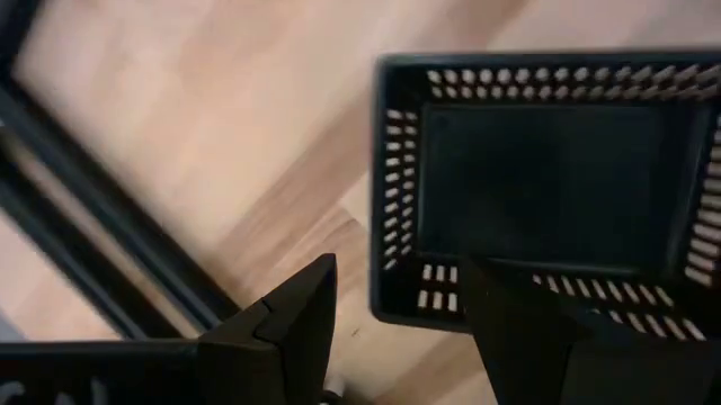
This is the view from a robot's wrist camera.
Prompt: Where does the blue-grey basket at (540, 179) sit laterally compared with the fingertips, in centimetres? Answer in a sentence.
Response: The lateral offset of the blue-grey basket at (540, 179) from the gripper fingertips is 8.0 cm right.

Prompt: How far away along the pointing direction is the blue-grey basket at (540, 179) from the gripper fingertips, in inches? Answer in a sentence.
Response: Looking down the gripper's axis, the fingertips are behind the blue-grey basket at (540, 179) by 3.3 in.

